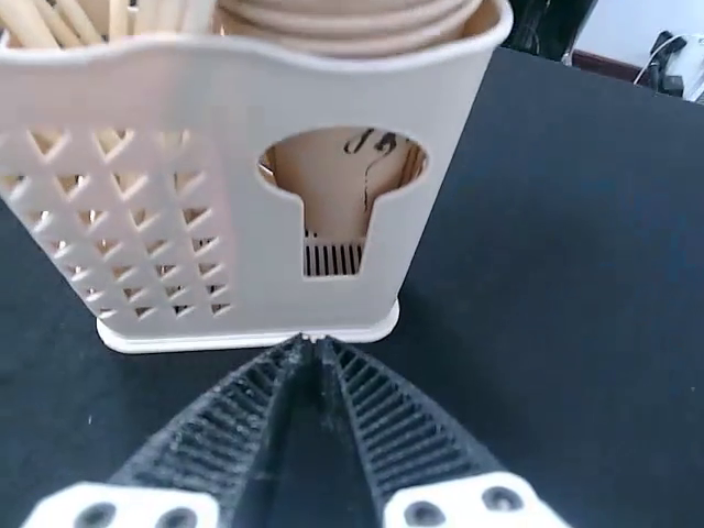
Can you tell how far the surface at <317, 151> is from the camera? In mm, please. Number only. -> 147
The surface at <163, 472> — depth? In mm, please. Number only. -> 83
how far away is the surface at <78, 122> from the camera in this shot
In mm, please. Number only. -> 122
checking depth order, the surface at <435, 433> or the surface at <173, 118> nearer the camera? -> surface at <435, 433>
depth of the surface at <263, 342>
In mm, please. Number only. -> 227
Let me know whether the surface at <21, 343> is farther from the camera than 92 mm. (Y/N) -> Y
